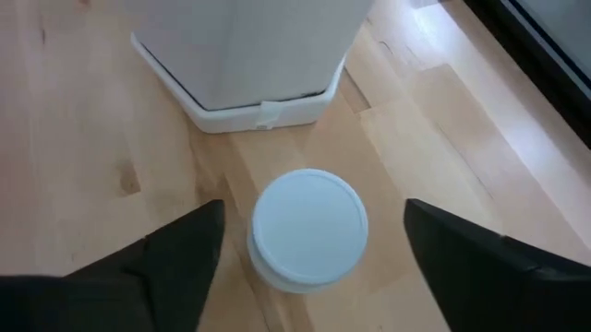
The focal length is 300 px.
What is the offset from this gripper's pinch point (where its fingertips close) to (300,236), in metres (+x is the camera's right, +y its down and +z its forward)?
(-0.008, 0.003, -0.020)

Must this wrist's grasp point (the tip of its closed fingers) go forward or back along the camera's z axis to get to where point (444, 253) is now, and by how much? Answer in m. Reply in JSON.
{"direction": "back", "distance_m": 0.025}

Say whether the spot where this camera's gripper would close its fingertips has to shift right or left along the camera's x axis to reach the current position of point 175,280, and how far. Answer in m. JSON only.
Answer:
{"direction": "left", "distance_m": 0.038}

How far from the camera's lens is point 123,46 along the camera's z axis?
195 millimetres

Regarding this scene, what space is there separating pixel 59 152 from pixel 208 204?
0.396ft

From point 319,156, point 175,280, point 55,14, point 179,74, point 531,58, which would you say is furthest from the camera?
point 531,58

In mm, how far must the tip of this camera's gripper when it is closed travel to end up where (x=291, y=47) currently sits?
69

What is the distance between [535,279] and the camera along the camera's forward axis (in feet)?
0.189

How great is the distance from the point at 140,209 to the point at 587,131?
0.287 meters

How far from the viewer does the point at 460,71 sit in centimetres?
21.7

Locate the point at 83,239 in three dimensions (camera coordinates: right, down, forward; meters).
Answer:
(-0.103, 0.037, 0.147)

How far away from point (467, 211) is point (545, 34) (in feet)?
0.502

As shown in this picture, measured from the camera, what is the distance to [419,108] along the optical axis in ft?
0.655

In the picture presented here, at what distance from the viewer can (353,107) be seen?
0.194m

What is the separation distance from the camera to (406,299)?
15.1cm

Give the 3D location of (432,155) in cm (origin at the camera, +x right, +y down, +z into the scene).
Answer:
(8.7, -0.6, 18.6)

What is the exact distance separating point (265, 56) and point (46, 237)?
0.137 m

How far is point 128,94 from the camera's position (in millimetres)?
181

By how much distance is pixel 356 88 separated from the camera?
0.659 ft

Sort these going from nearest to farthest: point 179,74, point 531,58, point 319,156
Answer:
1. point 179,74
2. point 319,156
3. point 531,58

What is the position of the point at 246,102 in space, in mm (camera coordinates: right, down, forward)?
(-24, -32, 153)

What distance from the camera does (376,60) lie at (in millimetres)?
212

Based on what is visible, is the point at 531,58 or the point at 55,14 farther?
the point at 531,58

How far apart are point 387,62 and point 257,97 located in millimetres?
112

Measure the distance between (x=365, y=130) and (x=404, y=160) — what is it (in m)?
0.030

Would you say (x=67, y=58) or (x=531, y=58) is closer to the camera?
(x=67, y=58)

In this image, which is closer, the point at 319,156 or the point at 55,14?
the point at 319,156
